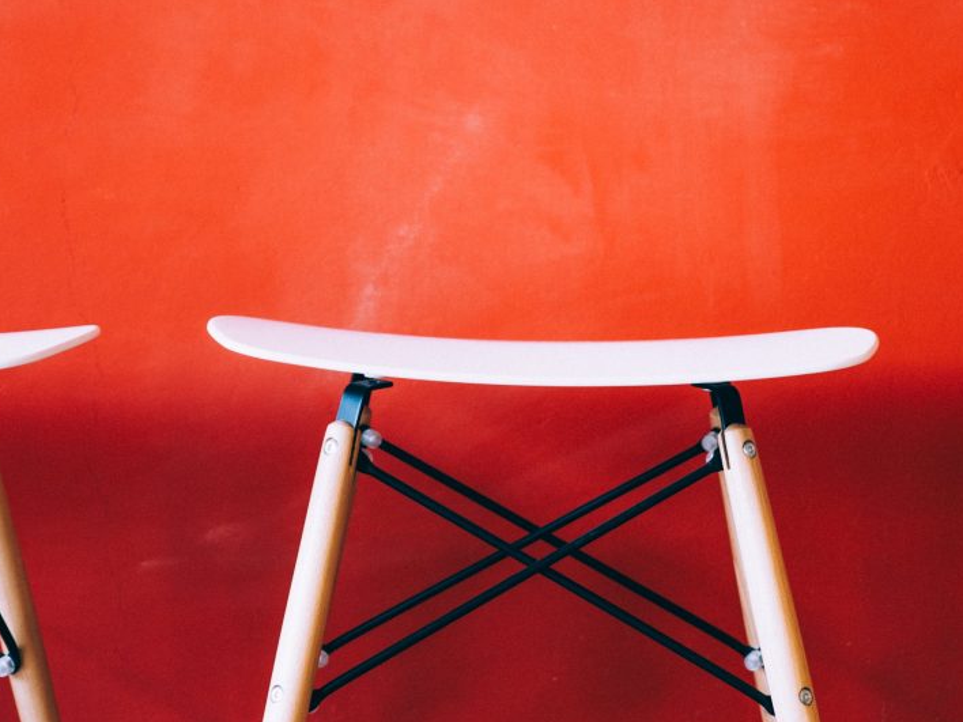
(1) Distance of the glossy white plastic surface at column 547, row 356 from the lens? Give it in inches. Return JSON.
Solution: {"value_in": 45.7}
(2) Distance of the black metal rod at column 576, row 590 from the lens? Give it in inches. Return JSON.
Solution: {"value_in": 47.5}
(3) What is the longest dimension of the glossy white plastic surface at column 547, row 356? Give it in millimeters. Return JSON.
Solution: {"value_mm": 391}
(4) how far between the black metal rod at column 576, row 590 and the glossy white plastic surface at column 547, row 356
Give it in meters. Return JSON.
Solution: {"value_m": 0.158}
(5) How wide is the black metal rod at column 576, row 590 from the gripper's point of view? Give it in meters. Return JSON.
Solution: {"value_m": 0.007}
